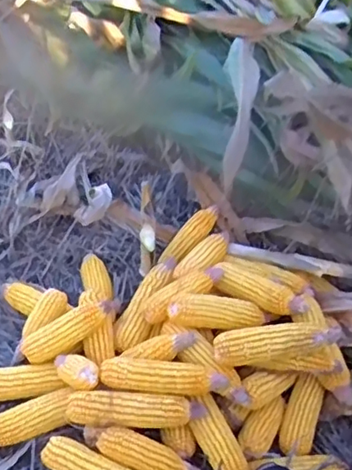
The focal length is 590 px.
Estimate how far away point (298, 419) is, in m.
1.012
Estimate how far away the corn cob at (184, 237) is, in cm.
126.4
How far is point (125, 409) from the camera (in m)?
0.924
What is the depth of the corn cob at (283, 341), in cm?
97.1
